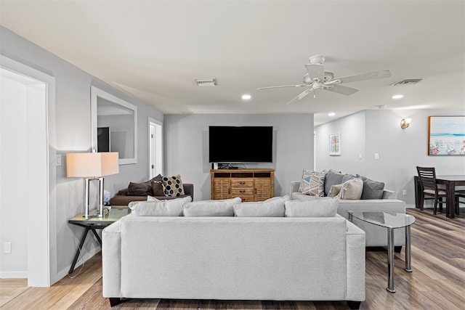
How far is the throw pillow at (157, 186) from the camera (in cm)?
415.2
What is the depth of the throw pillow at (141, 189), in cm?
393.4
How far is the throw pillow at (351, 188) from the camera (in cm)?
365.8
